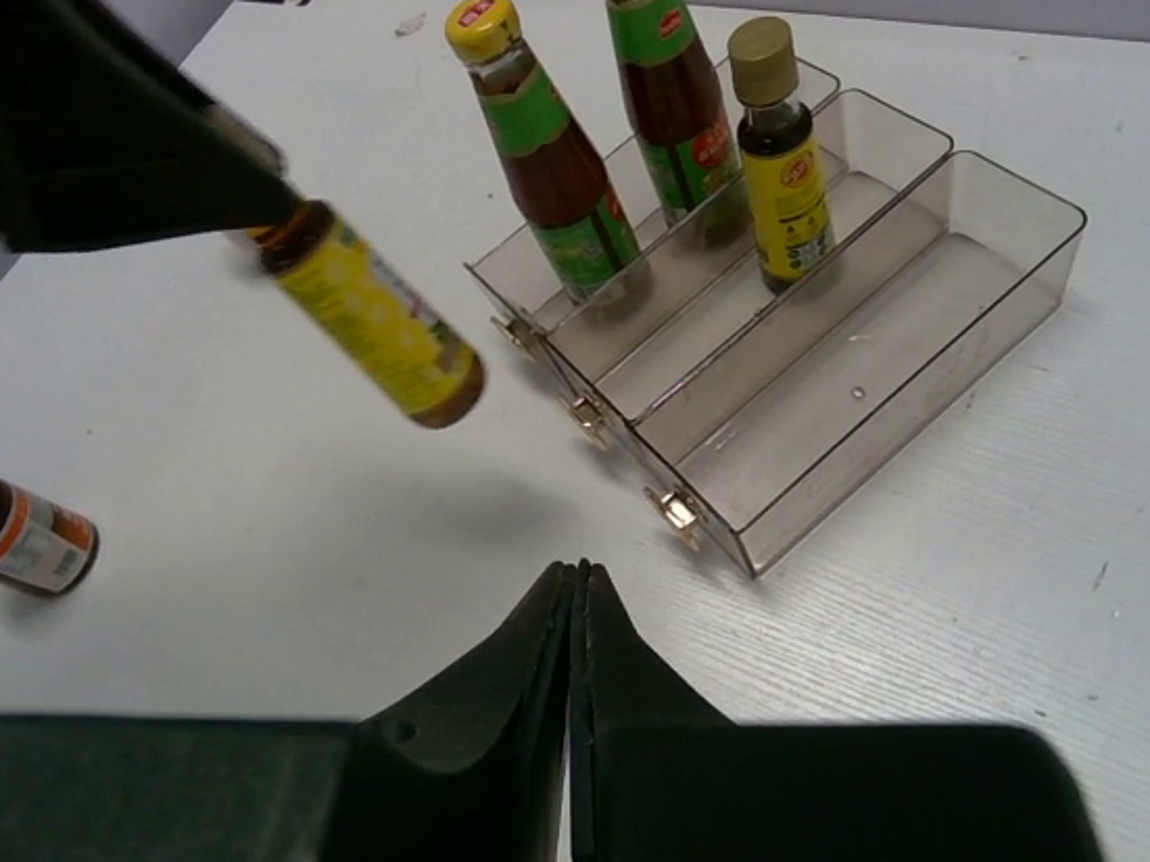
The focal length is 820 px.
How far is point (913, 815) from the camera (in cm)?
3.1
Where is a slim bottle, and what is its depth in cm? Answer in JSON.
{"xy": [775, 134], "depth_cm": 38.1}
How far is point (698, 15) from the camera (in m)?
0.608
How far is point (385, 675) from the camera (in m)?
0.453
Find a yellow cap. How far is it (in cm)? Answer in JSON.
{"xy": [483, 30], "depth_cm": 35.2}
